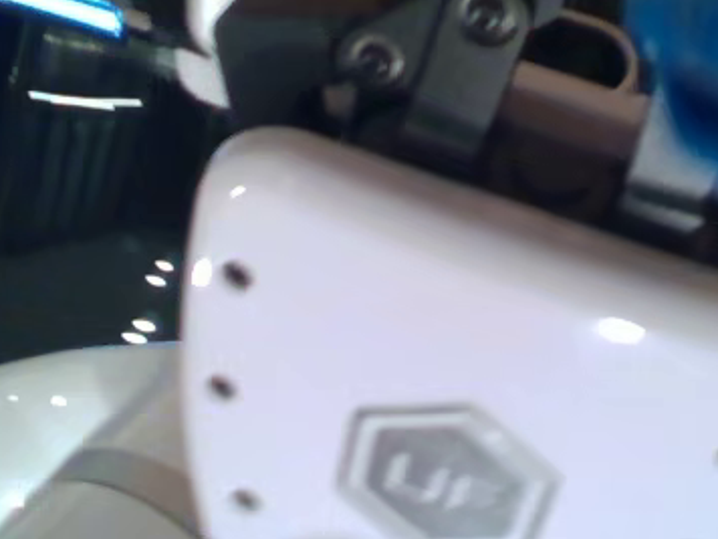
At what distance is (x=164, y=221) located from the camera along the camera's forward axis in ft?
8.007

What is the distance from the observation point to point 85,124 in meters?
2.434

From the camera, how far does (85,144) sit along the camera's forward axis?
244.2 centimetres

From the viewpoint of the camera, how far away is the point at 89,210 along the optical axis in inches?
96.97

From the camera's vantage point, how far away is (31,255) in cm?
250.2

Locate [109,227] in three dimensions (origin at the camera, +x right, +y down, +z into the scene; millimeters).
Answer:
(-485, -85, 2461)

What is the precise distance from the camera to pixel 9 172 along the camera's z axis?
8.149 ft

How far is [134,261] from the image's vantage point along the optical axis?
2463 millimetres

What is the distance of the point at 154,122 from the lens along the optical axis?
2.413 m

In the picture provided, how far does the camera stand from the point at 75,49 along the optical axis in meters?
2.419
